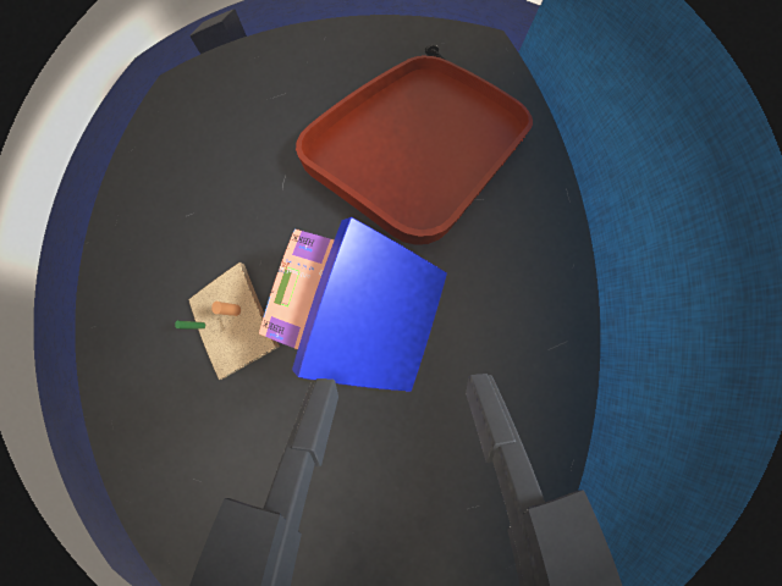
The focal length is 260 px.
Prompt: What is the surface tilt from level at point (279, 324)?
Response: 0 deg

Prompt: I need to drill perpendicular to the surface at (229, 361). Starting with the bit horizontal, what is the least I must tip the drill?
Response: 90 deg

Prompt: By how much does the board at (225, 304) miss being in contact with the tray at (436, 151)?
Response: 12.5 cm

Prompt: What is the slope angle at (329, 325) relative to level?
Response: 38 deg

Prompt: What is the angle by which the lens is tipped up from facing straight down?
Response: 7 deg

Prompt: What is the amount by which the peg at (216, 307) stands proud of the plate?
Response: 3.6 cm

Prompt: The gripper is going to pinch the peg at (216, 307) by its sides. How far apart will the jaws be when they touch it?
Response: 1.2 cm

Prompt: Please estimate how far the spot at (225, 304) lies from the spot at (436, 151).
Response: 28.3 cm

